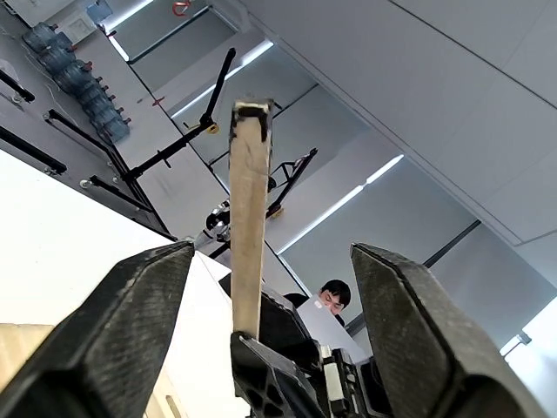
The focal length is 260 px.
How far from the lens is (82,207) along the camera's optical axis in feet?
1.426

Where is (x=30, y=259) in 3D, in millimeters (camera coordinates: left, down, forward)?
(264, 33, 280)

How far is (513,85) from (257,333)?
77.33 inches

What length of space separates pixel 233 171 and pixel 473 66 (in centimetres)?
201.3

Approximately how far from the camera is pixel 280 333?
0.568ft

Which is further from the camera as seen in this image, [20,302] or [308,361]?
[20,302]

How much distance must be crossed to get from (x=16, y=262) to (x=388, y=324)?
1.140ft

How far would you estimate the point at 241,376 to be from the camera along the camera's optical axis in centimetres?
12.5

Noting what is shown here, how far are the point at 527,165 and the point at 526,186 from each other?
16.6cm

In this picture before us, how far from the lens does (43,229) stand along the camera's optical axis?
32.6 centimetres

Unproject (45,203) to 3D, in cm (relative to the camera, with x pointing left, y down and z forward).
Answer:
(32.0, -3.4, 36.2)

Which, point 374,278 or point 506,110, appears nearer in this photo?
point 374,278

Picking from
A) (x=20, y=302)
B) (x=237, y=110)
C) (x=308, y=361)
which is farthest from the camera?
(x=20, y=302)

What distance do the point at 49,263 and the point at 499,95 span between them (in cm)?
206.7

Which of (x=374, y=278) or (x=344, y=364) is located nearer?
(x=374, y=278)

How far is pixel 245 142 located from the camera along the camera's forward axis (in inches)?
3.52

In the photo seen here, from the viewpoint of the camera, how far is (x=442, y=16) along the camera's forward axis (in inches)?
57.84

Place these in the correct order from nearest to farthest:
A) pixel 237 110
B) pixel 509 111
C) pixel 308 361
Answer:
1. pixel 237 110
2. pixel 308 361
3. pixel 509 111

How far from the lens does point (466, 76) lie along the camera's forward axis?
1.564 metres

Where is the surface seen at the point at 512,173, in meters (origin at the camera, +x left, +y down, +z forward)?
(-1.509, -0.350, 1.706)

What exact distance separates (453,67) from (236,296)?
208.1 cm

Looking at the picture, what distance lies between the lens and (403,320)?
0.064 meters

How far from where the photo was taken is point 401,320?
0.065 m
